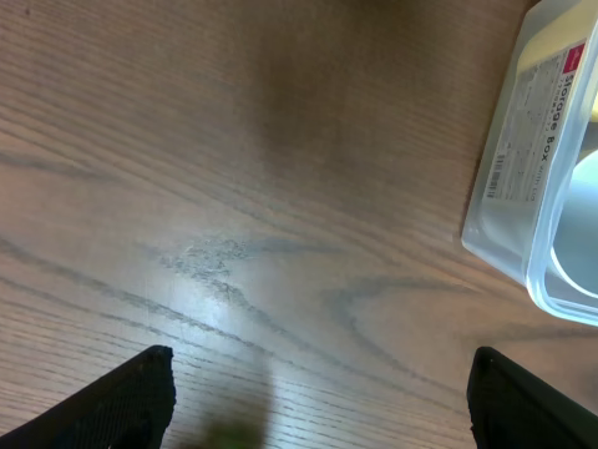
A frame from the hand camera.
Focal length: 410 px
Cam view up-or-down from the gripper's centerline for the printed label seen at x=543, y=86 = Up.
jaws-to-container seen at x=541, y=132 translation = Right by 4.3 inches, up by 1.1 inches, forward by 4.8 inches.
lateral correction for the printed label seen at x=543, y=86 = Right.
